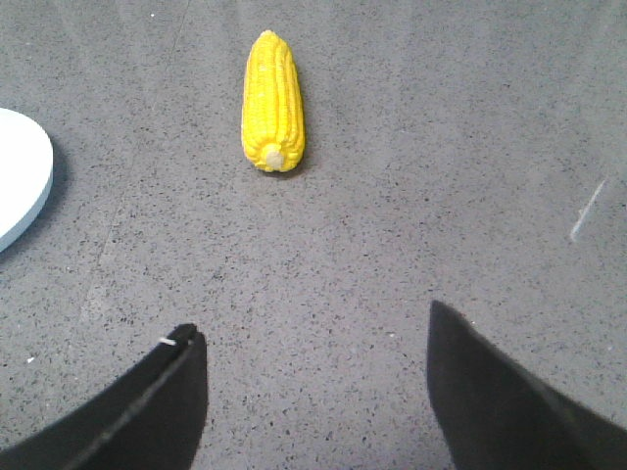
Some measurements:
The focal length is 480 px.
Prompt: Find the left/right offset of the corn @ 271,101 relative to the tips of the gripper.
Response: Maybe 1.4 in to the left.

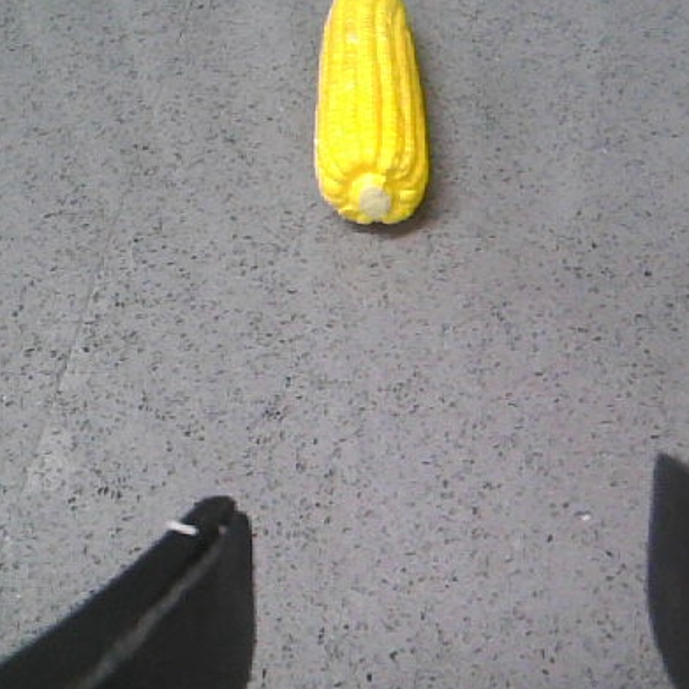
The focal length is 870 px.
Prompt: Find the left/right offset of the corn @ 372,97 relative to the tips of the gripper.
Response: Maybe 1.3 in to the left.

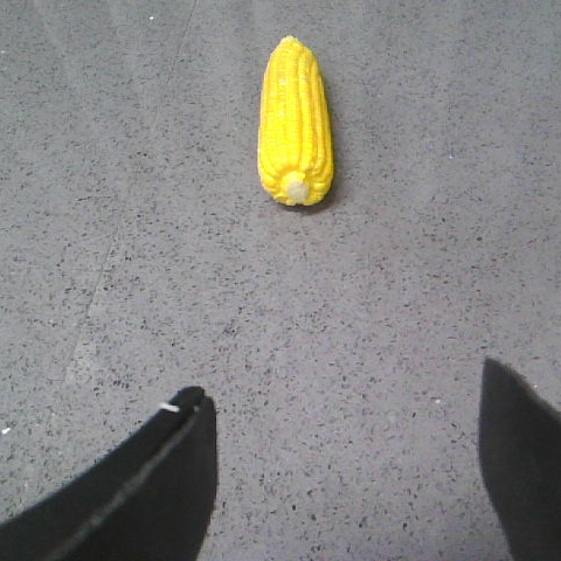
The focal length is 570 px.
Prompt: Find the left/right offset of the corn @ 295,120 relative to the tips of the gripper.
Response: Maybe 1.4 in to the left.

